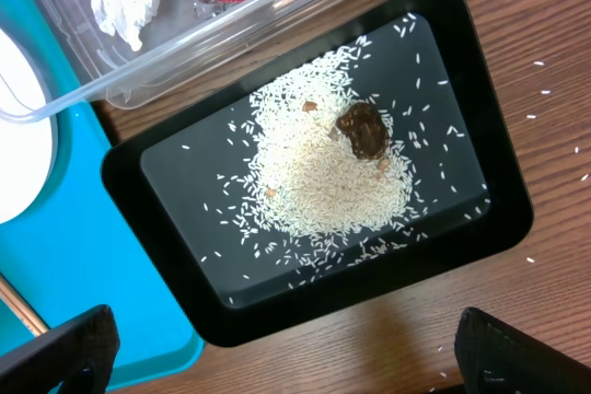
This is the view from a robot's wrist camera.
By how much should the gripper move forward to bring its tips level with the brown scrap @ x=361, y=126, in inches?
7.1
Per the end effector's camera, does it need to go up or down to point at the brown scrap @ x=361, y=126?
up
How far should I advance the hand so its fingertips are level with the black tray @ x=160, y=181, in inches?
8.0
Does the hand's line of travel pass the black tray at a distance of 2 inches or less?
No.
Does the brown scrap @ x=361, y=126 appear on the left or right relative to the tool tip?
right
